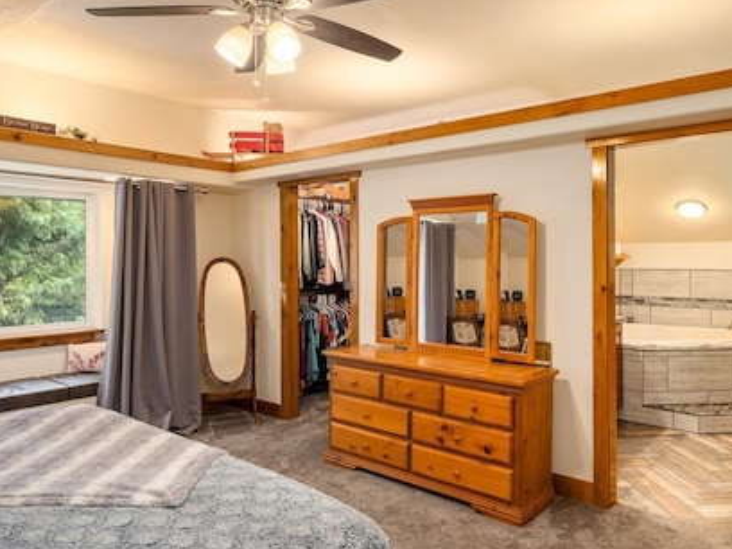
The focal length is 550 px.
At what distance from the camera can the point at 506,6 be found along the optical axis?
2815mm

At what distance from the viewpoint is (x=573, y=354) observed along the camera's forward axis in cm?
302

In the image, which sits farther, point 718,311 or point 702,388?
point 718,311

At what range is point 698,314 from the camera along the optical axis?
512 centimetres

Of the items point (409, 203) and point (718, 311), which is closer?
point (409, 203)

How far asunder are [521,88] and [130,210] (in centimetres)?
300

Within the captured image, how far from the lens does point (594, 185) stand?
294cm

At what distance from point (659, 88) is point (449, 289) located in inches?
61.9

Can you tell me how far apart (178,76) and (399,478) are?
317 cm

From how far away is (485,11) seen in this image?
289cm

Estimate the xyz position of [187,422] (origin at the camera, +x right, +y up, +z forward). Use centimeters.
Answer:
(-141, -118, 439)

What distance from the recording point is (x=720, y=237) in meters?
4.95

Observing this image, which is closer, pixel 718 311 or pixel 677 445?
pixel 677 445

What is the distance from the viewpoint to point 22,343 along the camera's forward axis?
4236mm

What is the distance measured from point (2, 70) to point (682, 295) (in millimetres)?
5920

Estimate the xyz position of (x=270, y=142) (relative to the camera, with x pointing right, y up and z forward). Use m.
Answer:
(-0.78, 1.08, 4.67)

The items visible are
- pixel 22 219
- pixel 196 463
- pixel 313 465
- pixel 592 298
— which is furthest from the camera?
pixel 22 219

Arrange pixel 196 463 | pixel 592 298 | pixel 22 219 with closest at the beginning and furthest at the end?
pixel 196 463 → pixel 592 298 → pixel 22 219

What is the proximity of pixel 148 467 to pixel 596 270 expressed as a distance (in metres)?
2.36

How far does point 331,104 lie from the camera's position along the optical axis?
4.60 meters

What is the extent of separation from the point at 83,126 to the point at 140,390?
2.01 metres

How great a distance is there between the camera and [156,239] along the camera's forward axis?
438 cm

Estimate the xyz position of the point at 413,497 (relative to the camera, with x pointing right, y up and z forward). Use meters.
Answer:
(0.27, -1.26, 3.03)
